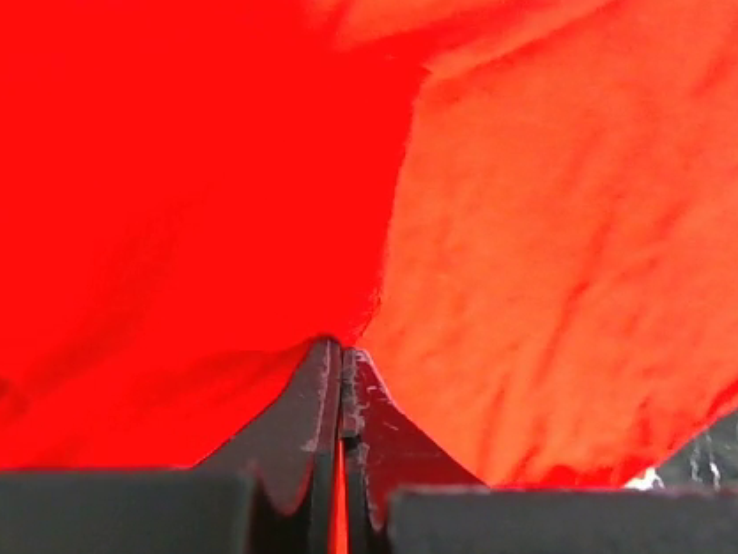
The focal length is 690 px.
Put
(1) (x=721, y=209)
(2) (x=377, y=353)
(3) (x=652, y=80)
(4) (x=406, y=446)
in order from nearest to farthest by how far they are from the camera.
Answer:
(4) (x=406, y=446) → (2) (x=377, y=353) → (3) (x=652, y=80) → (1) (x=721, y=209)

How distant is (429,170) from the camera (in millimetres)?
291

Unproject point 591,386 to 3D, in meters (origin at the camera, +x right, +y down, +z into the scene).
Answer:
(0.110, 0.054, 0.344)

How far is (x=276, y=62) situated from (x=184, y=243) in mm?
75

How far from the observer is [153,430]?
0.26 meters

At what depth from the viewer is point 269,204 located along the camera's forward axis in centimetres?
26.0

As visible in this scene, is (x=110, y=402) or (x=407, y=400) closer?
(x=110, y=402)

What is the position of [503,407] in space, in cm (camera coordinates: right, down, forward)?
(6.3, 6.2, 32.7)

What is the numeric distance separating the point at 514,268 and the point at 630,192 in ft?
0.23

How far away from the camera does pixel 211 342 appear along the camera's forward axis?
0.26m

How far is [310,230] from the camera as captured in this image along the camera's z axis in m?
0.27

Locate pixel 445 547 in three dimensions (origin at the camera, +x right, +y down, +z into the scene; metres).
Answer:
(0.003, 0.012, 0.032)

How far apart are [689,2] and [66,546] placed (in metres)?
0.37

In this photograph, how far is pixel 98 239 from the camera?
24.2cm

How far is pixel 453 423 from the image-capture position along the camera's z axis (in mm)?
317

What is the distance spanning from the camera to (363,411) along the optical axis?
0.10 metres

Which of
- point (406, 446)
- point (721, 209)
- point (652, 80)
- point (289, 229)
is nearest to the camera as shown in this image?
point (406, 446)

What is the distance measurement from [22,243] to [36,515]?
9.07 inches

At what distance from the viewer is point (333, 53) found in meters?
0.26

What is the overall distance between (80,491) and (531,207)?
29.6cm

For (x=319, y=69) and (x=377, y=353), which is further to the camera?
(x=377, y=353)

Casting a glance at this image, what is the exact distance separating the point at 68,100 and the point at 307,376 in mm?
164
